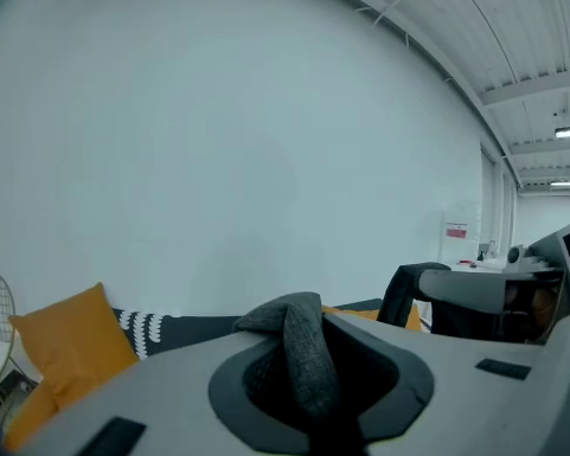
**Question:** Which lies at the greater depth: the point at (422, 66) or the point at (273, 167)?
**Answer:** point at (422, 66)

**Question:** What is the depth value of the point at (370, 134) in meters?
**Answer:** 0.842

**Question:** In three-dimensional space, how far apart are the point at (422, 207) and the point at (444, 111) in meters?
**Answer:** 1.077

**Question:** I'm trying to figure out how much farther back the point at (444, 111) is than the point at (379, 126). Any idea in meters?
**Answer:** 0.196

**Question:** What's the camera depth reading for the point at (422, 207) in meters?
**Answer:** 0.999

